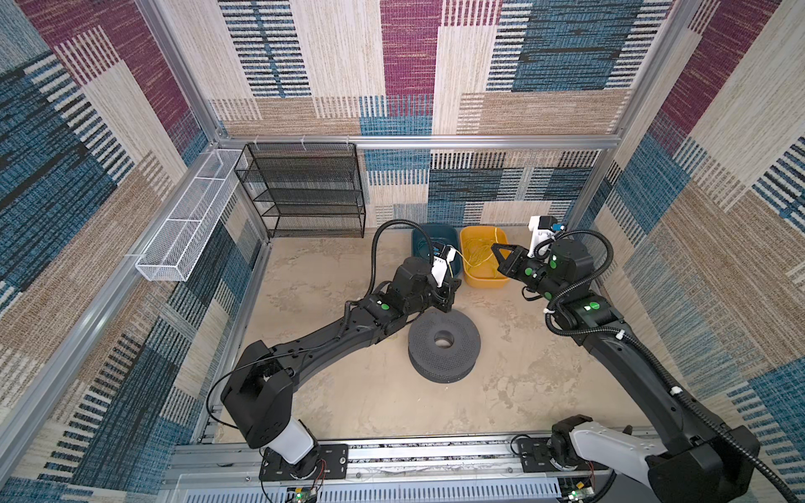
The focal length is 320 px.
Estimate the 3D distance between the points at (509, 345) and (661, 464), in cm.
51.1
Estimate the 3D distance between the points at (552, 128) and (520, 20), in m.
0.328
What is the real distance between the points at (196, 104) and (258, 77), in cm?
18.5
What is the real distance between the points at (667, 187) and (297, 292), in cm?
109.9
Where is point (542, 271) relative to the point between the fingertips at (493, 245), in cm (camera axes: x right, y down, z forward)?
6.4, 5.8, -11.6
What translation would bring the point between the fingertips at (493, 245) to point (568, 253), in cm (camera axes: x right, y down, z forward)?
7.3, 2.4, -19.9
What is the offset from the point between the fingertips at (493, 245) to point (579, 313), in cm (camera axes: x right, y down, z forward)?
8.3, 12.3, -21.8
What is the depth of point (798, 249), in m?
0.540
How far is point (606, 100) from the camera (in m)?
0.915
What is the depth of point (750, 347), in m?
0.620
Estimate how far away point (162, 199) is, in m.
0.753
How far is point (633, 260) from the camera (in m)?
0.944
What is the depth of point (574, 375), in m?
0.880
